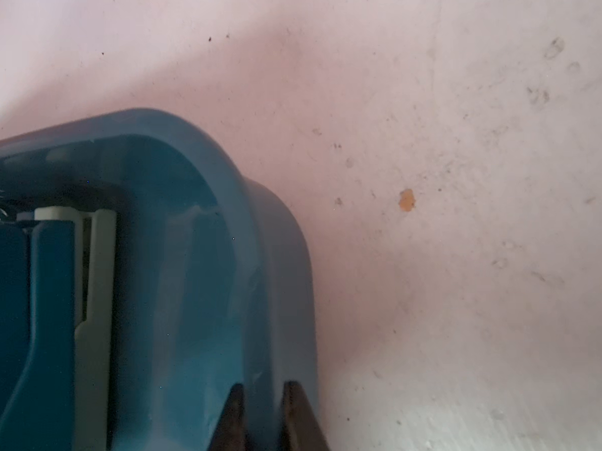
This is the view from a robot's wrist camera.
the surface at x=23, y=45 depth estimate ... 10.1 inches.
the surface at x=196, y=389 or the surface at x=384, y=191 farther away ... The surface at x=196, y=389.
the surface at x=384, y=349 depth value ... 5.4 inches.
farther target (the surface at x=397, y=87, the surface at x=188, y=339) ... The surface at x=188, y=339.
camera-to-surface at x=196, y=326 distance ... 6.4 inches.
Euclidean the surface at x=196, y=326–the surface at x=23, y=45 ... 10.9 inches.
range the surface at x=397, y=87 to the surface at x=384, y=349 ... 3.7 inches.
